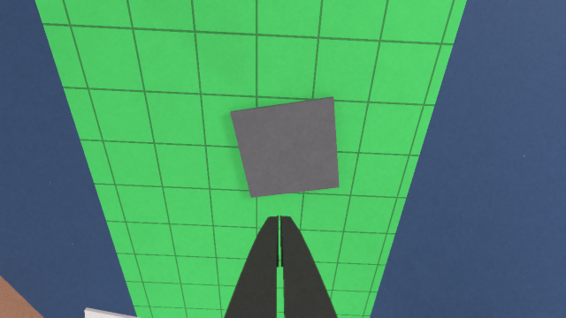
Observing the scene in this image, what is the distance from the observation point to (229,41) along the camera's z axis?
21.8 centimetres

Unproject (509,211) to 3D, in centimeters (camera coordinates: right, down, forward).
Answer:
(25.7, 6.0, 29.1)

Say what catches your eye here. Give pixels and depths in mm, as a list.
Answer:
- tile [288,147]: 254 mm

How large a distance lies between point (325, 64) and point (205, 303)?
35.6 centimetres

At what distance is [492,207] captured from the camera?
11.36 inches

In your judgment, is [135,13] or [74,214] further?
[74,214]

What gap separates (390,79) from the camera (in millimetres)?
229

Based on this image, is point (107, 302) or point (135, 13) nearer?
point (135, 13)

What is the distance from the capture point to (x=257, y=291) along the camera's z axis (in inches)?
4.30

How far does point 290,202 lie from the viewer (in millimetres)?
289

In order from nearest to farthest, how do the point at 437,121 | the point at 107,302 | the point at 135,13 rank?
the point at 135,13, the point at 437,121, the point at 107,302

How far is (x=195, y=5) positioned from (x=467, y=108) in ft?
0.842

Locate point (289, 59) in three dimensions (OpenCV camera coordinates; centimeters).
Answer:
(0.6, -8.7, 22.3)

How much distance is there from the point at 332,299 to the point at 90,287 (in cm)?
33.8

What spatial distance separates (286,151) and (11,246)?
37.2cm

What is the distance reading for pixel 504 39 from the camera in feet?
0.703

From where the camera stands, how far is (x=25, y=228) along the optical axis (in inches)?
12.27

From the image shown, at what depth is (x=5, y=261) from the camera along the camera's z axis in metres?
0.337
